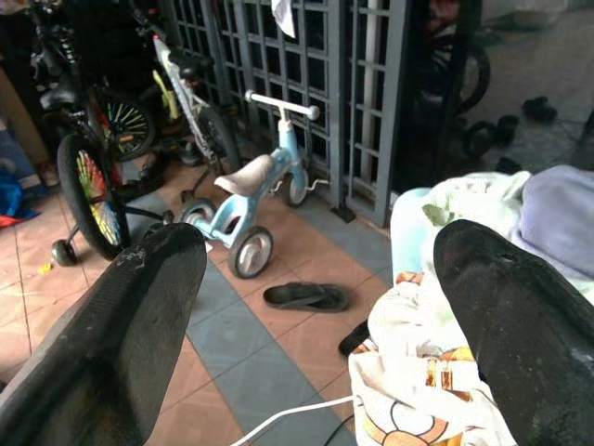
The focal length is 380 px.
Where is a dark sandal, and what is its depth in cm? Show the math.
Pixel: (306, 295)
Endpoints: (264, 294), (349, 299)
Size in pixels = √((349 − 264)² + (299 − 294)²) = 85 px
Physical size ≈ 25.4 cm
Distance = focal length × physical size ÷ size in pixels = 380 × 25.4 ÷ 85 = 113.6 cm
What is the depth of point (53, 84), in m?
1.230
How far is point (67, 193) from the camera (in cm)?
107.2
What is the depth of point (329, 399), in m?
0.915
